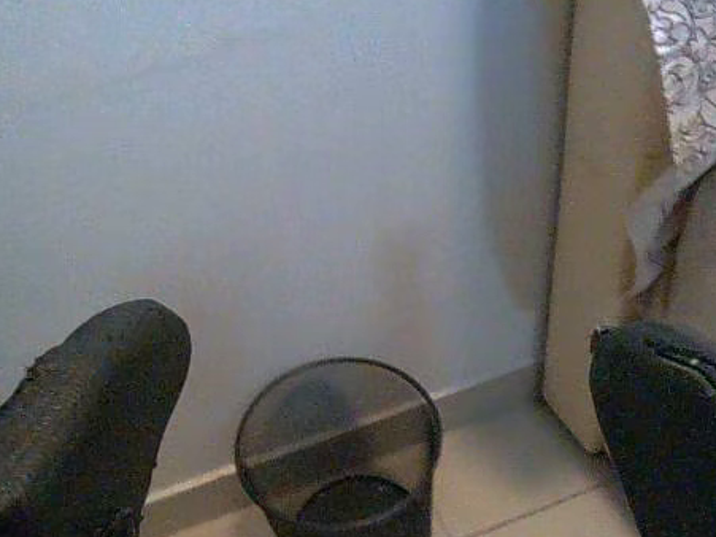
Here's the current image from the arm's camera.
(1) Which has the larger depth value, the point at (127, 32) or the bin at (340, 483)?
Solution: The bin at (340, 483)
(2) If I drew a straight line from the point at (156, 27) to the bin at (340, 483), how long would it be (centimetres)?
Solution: 65.5 cm
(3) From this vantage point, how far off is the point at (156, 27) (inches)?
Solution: 23.5 in
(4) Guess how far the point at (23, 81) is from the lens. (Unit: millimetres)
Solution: 580 mm
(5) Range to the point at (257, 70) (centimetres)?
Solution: 64.7 cm
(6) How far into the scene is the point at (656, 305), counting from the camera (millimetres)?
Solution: 716 mm
